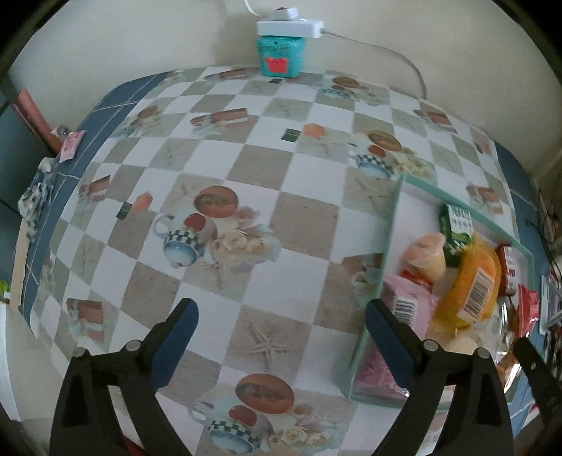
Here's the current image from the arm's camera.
[request] Pixel (228, 408) nearer to the lens than the desk at (246, 147)? True or false?
[reply] true
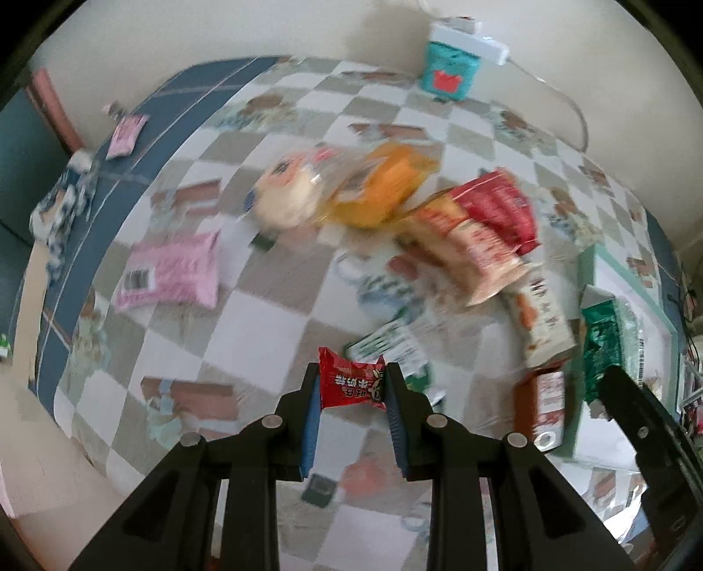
[request] The small red twist-end candy wrapper at (352, 382) nearer to the lens than pixel (518, 138)? True or false?
[reply] true
